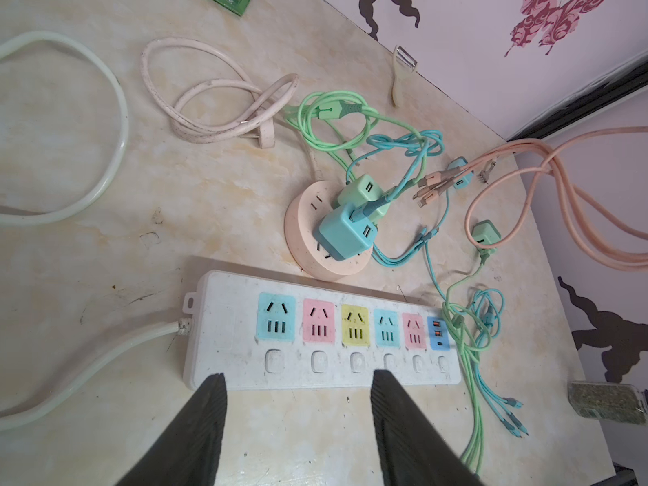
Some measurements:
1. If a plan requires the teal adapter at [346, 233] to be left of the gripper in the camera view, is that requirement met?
no
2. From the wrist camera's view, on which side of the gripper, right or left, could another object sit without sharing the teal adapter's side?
left
